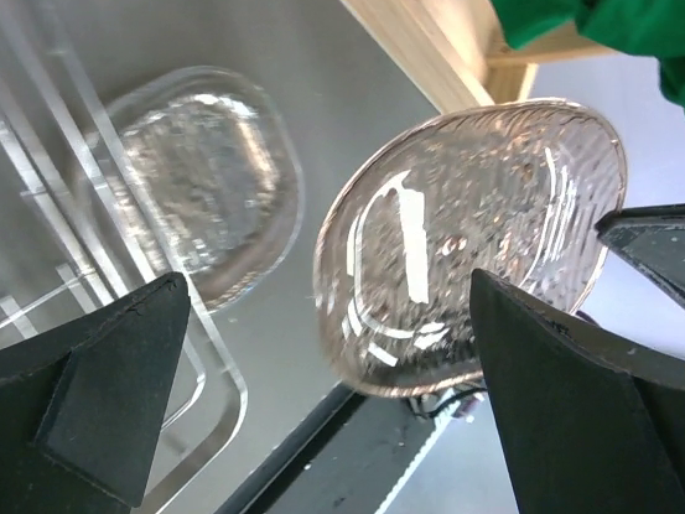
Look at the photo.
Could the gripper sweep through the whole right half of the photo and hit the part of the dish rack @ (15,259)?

No

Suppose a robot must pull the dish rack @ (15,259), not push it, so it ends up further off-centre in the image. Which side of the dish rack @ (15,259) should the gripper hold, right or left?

Left

